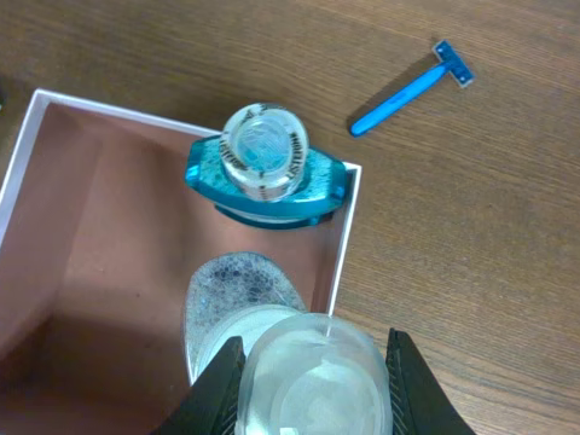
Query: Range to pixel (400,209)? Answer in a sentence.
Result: Pixel (400,209) is at a depth of 318mm.
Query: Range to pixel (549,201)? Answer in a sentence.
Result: Pixel (549,201) is at a depth of 326mm.
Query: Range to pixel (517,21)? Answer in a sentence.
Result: Pixel (517,21) is at a depth of 343mm.
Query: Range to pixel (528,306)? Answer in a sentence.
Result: Pixel (528,306) is at a depth of 315mm.
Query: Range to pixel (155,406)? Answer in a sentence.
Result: Pixel (155,406) is at a depth of 290mm.
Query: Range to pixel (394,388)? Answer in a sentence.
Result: Pixel (394,388) is at a depth of 73mm.
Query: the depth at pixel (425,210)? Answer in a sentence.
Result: The distance from the camera to pixel (425,210) comes out to 319mm.
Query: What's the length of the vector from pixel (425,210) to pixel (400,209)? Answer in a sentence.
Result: The distance separating pixel (425,210) and pixel (400,209) is roughly 21mm.
